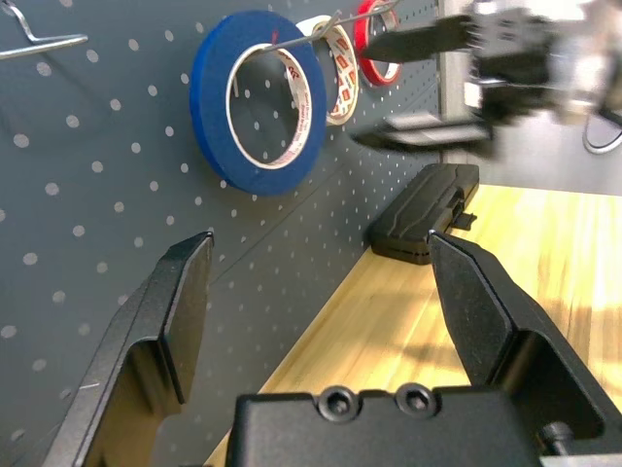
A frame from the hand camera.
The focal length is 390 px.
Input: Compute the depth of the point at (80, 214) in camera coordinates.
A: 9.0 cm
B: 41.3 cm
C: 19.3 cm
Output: C
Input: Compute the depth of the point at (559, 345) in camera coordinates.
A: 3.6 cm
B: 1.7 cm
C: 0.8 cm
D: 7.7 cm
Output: D
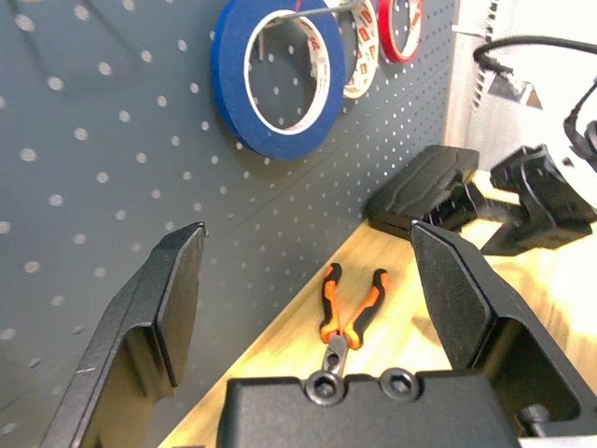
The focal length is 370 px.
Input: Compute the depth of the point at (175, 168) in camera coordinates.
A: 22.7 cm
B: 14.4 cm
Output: A
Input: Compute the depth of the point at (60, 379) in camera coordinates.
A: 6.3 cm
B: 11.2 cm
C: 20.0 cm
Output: C
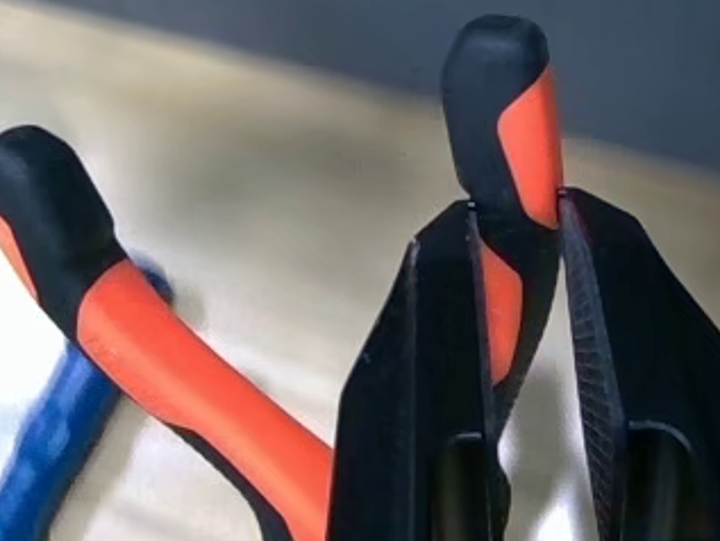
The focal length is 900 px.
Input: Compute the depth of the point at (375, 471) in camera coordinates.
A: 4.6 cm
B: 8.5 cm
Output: B
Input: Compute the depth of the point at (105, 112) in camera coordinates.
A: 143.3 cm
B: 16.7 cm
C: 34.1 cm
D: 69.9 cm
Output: C
